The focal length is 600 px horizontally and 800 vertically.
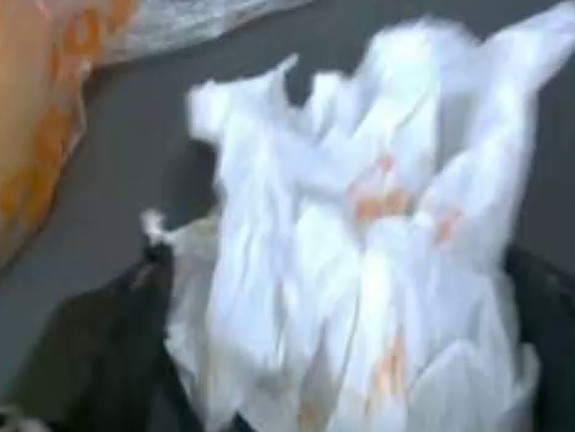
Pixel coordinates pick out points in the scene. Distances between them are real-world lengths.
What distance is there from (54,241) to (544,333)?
0.105 m

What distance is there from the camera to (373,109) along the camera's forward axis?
0.123 m

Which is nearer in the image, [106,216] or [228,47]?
[106,216]

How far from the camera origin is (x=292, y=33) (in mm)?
172

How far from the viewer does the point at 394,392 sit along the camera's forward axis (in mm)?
97

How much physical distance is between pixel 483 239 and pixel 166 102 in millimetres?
87

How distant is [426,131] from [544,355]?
0.130 feet

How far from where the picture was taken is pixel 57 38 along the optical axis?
12.6cm

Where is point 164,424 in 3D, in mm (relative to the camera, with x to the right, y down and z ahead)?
(-25, 32, 118)

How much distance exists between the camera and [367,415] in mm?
97

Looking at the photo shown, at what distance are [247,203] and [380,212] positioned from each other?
0.025 meters

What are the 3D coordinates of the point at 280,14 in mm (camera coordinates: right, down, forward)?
(-2, -43, 176)

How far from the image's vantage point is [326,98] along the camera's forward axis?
0.129 meters

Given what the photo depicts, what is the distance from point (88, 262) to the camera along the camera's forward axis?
0.441 feet

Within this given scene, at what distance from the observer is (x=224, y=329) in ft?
0.334

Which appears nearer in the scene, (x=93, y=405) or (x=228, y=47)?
(x=93, y=405)

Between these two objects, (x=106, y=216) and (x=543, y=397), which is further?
(x=106, y=216)
